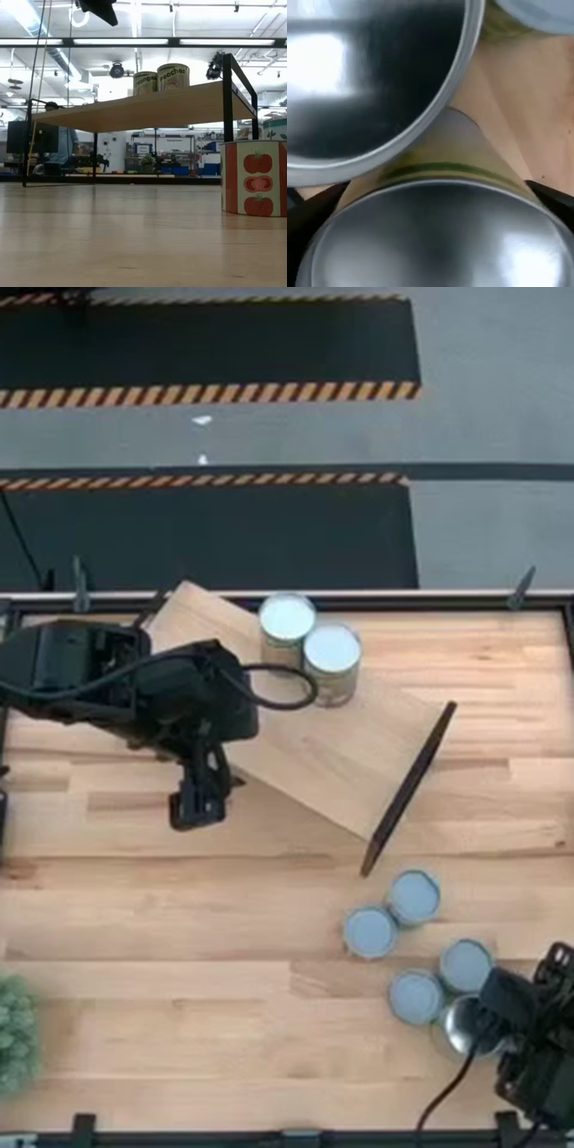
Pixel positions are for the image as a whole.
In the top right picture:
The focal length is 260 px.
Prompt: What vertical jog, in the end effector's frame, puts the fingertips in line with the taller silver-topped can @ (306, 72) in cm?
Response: 5 cm up

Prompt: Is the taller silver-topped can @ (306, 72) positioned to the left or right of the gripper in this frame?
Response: left

